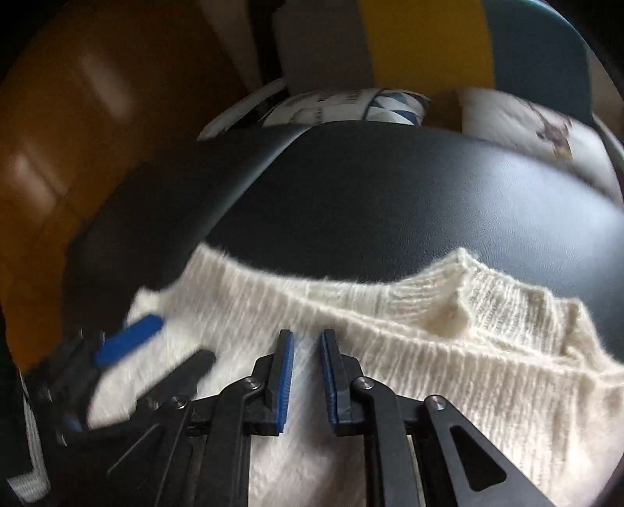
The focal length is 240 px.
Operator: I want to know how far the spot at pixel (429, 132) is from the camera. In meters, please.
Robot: 0.224 m
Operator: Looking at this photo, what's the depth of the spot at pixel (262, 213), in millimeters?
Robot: 228 mm
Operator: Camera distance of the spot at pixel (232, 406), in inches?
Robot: 2.6 in
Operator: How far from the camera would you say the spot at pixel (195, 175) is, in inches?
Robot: 14.0 in
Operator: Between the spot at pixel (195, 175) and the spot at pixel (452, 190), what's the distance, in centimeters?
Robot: 37.7 cm
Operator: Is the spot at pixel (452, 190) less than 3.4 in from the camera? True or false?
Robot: False
